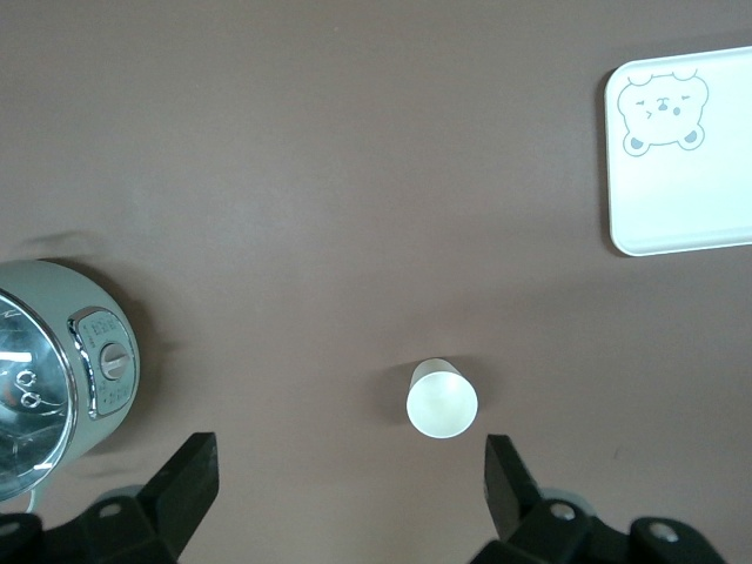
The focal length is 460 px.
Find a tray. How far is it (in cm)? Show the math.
Position in the image: (677, 111)
Opposite edges: (677, 57), (685, 251)
Apparent span = √((685 - 677)² + (251 - 57)²) = 194 px
True span ≈ 22.2 cm
Depth = focal length · true span / apparent span = 460 · 22.2 / 194 = 52.6 cm
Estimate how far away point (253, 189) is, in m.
0.55
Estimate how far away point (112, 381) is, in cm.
49.6
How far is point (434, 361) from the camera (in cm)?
55.9
